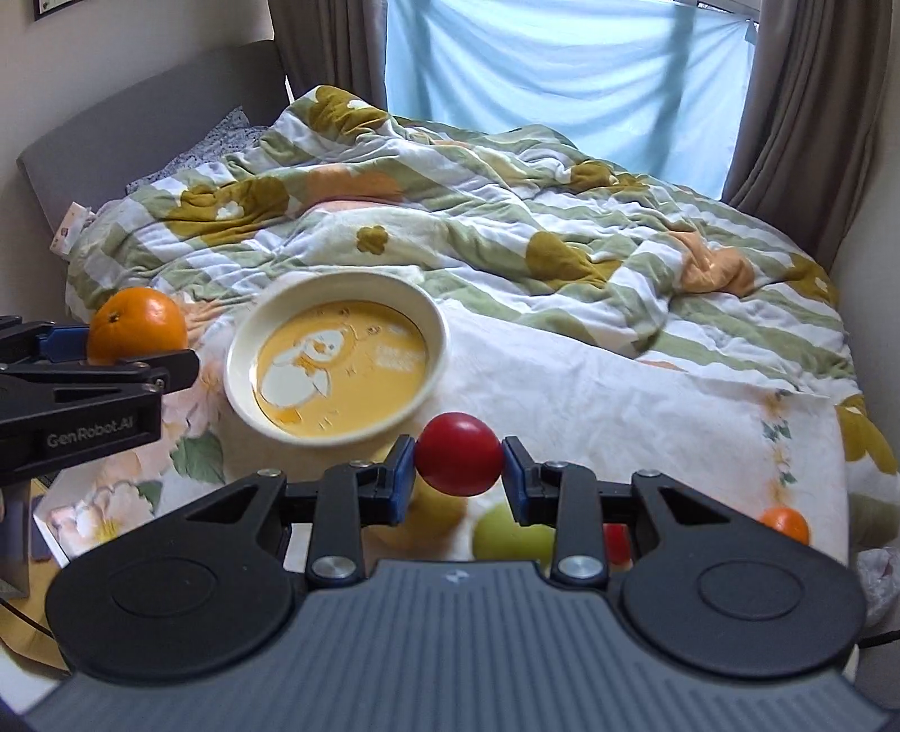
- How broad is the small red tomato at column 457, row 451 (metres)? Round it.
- 0.03 m.
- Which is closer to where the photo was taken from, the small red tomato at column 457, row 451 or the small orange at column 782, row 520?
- The small red tomato.
